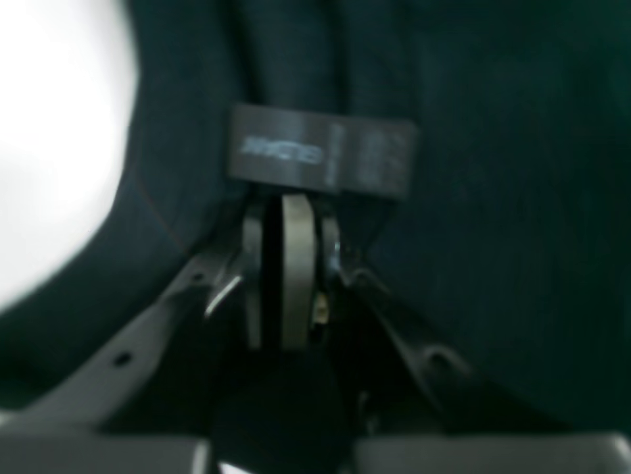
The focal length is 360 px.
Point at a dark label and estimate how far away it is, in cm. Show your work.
Pixel: (318, 152)
Endpoints: (319, 190), (326, 114)
Apparent size = √((326 − 319)² + (190 − 114)²) = 76 px
Actual size ≈ 2.4 cm
Distance from the camera = focal length × actual size / apparent size = 360 × 2.4 / 76 = 11.4 cm
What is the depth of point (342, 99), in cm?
12.0
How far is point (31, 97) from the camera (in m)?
0.118
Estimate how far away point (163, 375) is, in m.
0.058
